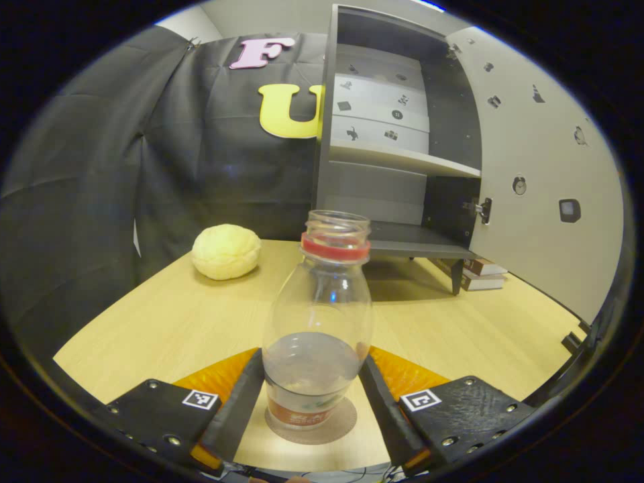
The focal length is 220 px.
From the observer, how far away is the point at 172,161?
0.641m

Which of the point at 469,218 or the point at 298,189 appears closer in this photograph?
the point at 469,218

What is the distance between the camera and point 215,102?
24.08 inches

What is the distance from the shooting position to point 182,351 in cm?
22.0

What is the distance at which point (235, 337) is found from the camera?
0.915ft

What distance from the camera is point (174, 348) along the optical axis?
8.65 inches

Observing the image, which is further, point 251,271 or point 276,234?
point 276,234

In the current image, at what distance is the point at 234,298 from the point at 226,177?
53.4 cm

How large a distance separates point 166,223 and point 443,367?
3.273ft

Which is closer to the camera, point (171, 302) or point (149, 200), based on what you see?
point (171, 302)

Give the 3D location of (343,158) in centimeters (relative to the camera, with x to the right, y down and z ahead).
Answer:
(5.6, -24.0, 50.9)

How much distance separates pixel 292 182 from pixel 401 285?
1.701ft

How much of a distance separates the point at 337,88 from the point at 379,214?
1.653 feet

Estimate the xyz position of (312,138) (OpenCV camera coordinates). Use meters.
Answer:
(-0.031, -0.417, 0.684)

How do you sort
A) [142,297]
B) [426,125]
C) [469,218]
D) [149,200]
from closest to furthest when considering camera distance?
1. [142,297]
2. [469,218]
3. [426,125]
4. [149,200]

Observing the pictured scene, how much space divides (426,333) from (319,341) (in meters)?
0.331

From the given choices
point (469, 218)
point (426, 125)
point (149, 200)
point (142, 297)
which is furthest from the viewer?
point (149, 200)

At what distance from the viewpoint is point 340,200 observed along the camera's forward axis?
2.015 ft

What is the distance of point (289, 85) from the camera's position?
63.6 centimetres

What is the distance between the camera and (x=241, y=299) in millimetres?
386

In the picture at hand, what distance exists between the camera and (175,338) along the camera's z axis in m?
0.241

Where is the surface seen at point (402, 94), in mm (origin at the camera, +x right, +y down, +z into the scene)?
(292, -584, 544)

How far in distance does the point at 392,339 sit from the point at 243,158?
2.485 ft
